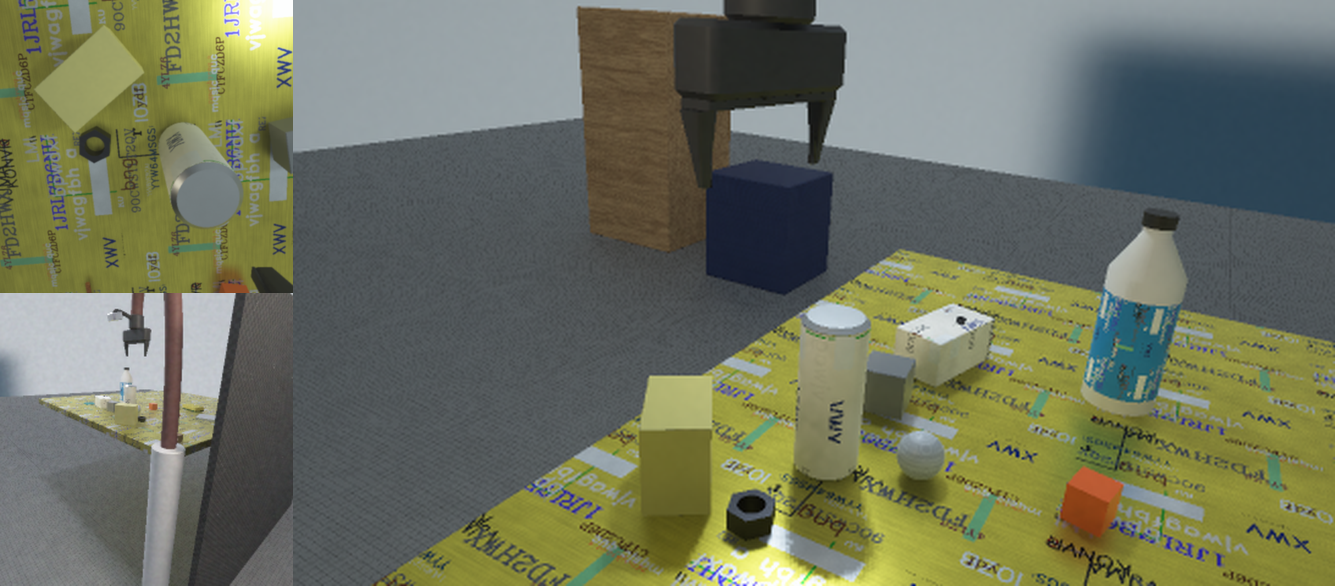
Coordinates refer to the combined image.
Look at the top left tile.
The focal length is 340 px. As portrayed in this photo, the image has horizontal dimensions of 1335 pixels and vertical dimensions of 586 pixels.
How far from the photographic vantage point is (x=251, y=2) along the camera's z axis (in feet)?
1.086

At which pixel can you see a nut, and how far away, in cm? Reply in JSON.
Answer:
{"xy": [91, 153], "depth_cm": 36.0}

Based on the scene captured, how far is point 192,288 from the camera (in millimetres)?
427

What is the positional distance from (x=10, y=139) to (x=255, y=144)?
26.8 cm

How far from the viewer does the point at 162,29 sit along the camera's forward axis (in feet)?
1.099

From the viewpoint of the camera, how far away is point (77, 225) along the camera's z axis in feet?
1.297

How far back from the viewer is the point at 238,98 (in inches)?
14.13

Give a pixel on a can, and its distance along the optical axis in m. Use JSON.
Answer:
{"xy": [198, 178], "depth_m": 0.239}

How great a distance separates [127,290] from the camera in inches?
16.69

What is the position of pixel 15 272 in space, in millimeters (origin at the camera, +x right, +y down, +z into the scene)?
(-159, 153, 411)

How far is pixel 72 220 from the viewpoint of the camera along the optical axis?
1.290 feet

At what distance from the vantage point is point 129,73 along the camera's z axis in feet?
0.903

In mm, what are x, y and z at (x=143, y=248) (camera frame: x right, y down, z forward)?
(-4, 122, 408)

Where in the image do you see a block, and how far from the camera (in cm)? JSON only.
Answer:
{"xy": [90, 79], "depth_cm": 27.5}

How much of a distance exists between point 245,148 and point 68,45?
0.219m
